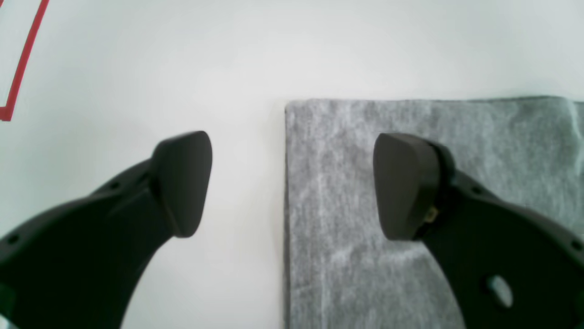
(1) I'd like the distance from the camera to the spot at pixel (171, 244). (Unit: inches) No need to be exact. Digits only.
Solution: 6
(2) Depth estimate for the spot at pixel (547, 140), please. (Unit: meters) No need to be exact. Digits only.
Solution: 0.15
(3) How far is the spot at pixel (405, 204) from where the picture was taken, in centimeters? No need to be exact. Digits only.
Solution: 8
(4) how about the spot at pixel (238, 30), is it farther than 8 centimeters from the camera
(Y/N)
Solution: Y
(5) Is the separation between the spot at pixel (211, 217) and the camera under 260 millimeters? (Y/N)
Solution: Y
